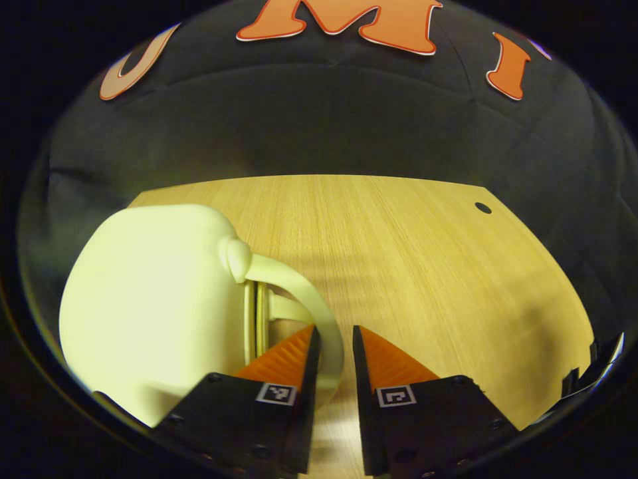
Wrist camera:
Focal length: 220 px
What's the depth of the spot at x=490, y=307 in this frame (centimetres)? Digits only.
24.4
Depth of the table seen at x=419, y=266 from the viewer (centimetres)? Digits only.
31.6
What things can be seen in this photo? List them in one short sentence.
There is a pale-yellow object with a curved handle, a wooden table, a dark cloth with orange letters, and two gripper fingers with orange parts and square markers.
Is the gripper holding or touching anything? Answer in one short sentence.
The fingers are close to the curved handle of a pale-yellow object, but it isn't clear whether they are gripping it.
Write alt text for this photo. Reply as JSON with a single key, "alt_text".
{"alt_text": "Fisheye view of a gripper reaching toward a pale-yellow object with a curved handle on a wooden table, with orange letters on a dark cloth behind."}
